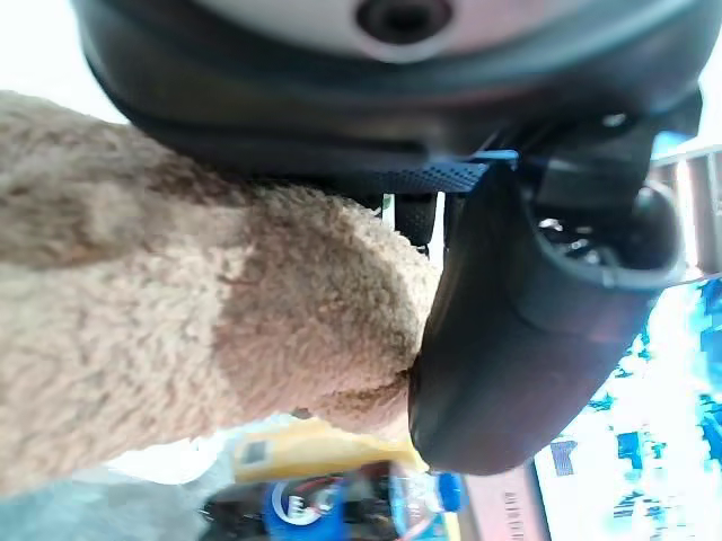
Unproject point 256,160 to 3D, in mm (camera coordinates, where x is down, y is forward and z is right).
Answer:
(-22, 60, -22)

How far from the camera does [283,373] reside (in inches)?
2.72

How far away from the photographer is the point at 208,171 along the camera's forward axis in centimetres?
6.2

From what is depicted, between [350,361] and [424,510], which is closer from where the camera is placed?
[350,361]

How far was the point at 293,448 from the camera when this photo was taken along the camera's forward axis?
0.304 meters

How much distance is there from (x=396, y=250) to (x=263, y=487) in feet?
0.944

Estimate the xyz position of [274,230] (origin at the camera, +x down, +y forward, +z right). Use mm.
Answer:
(-10, 64, -20)

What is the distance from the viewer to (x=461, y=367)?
6.6cm

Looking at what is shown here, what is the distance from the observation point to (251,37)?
0.131ft

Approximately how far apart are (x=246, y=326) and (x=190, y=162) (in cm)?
3.1

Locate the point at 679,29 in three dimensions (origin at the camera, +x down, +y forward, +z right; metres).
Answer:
(-0.030, 0.039, 0.035)

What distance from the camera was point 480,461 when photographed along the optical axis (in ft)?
0.253

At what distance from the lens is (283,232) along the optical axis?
65 millimetres

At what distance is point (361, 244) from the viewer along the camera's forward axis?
0.249 feet

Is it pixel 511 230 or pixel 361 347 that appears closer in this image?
pixel 511 230

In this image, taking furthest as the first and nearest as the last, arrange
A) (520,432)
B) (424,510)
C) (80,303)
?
(424,510) > (520,432) > (80,303)

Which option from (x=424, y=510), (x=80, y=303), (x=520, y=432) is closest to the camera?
(x=80, y=303)

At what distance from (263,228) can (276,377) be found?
0.030 meters

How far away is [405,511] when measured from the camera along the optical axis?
0.258 meters

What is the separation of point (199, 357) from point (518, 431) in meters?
0.063

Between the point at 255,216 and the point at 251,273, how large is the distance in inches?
0.41
